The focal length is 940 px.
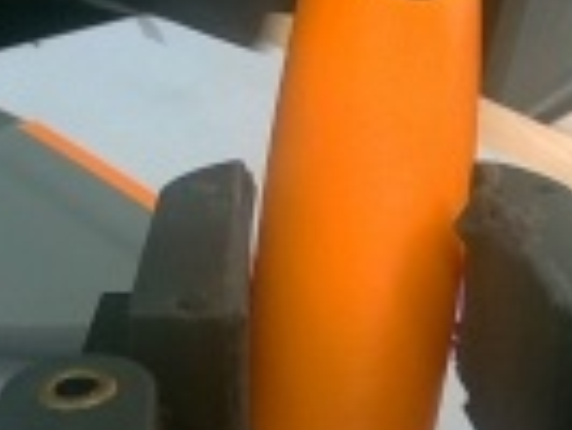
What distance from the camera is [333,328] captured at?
87 millimetres

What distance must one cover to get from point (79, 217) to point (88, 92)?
0.418 ft

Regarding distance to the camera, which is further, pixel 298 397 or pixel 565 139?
pixel 565 139

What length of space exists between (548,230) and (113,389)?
0.043 meters

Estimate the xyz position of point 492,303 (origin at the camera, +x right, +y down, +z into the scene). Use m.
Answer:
(0.020, 0.008, 0.088)

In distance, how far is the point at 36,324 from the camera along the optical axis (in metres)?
0.302

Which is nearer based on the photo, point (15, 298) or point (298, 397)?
point (298, 397)

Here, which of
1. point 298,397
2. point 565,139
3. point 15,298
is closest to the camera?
point 298,397

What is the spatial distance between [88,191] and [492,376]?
0.350 meters

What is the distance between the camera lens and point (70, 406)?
0.066 metres

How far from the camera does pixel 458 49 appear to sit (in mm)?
106

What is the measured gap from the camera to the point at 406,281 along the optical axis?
9.0cm

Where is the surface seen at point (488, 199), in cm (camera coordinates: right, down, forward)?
(2.0, -0.1, 9.4)

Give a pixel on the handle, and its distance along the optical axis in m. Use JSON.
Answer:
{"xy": [367, 169], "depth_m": 0.094}

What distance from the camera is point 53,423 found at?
64mm

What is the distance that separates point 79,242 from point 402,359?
319mm

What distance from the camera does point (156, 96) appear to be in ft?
1.694

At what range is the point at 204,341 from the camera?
72mm
